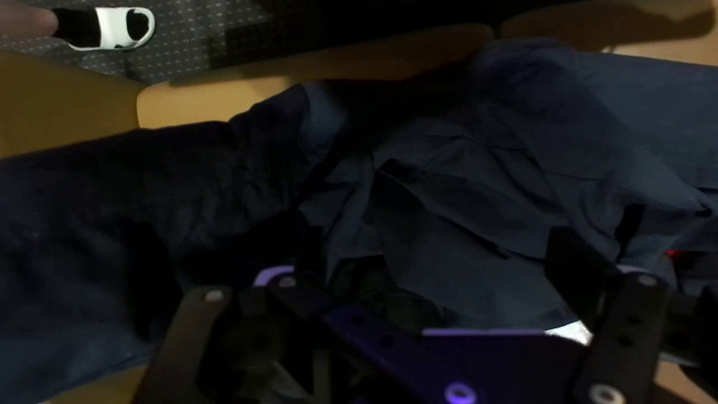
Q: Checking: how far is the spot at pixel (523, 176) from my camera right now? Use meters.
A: Roughly 0.306 meters
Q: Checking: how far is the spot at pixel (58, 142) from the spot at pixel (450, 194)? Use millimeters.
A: Roughly 507 millimeters
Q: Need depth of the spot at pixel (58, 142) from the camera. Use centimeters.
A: Roughly 52.7 centimeters
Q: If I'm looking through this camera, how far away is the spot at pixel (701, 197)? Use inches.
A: Roughly 11.3 inches
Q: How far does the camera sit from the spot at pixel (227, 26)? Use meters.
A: Roughly 1.096 meters
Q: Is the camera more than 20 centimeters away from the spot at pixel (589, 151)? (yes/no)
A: Yes
